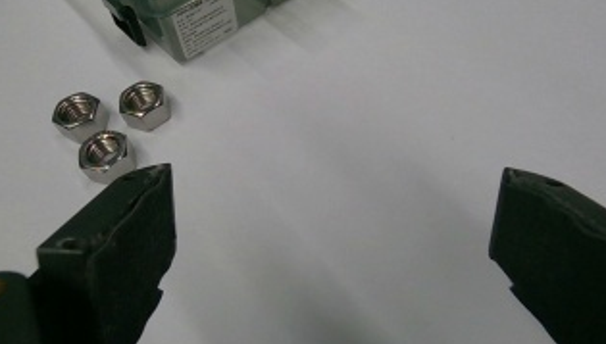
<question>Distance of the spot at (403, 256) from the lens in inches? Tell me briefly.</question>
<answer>6.2 inches from the camera.</answer>
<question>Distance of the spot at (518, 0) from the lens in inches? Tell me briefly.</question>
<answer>9.1 inches from the camera.</answer>
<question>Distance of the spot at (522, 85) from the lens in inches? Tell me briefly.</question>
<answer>7.8 inches from the camera.</answer>
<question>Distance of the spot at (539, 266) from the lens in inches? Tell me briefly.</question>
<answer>3.2 inches from the camera.</answer>
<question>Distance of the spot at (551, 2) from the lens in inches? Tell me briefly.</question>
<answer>9.0 inches from the camera.</answer>
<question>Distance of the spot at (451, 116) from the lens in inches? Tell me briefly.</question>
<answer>7.5 inches from the camera.</answer>
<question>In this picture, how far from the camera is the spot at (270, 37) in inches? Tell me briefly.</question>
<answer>Around 8.9 inches.</answer>
